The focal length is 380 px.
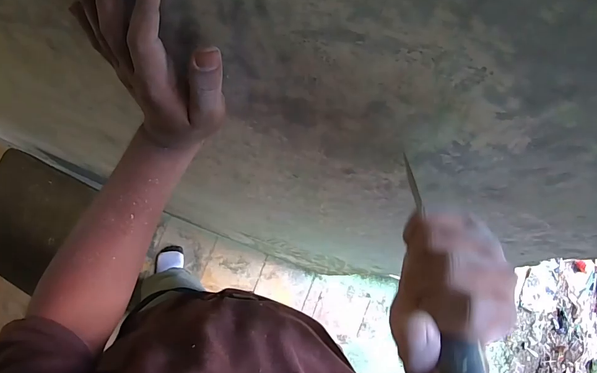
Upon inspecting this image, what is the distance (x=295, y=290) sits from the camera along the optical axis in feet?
4.827

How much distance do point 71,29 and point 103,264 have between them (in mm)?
205

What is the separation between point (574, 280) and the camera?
175.2cm

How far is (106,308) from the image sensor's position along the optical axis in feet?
0.949

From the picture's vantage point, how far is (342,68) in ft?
0.697

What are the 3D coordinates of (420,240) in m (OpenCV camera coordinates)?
(0.065, 0.028, 0.194)

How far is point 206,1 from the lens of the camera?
0.624ft

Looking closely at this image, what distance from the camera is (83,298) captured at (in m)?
0.276

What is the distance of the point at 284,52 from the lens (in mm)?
217

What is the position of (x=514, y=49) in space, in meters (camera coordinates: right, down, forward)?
(0.099, -0.062, 0.144)

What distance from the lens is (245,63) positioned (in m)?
0.241

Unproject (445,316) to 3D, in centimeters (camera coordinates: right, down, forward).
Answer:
(7.3, 6.3, 16.9)

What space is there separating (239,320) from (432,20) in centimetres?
31.9

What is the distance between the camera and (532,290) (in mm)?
1625
